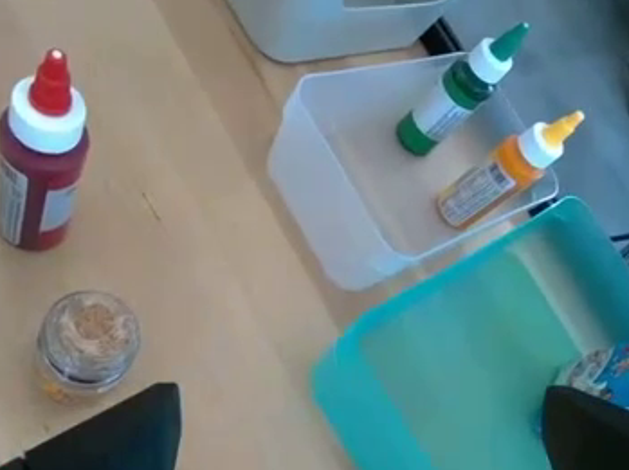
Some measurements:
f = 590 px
| claw tip to the red-capped bottle distance (millimeters) | 188 |
| hand lateral shift for the small spice jar (millimeters) | left 100 |
| the small spice jar along-axis offset from fingertips (millimeters) | 121 |
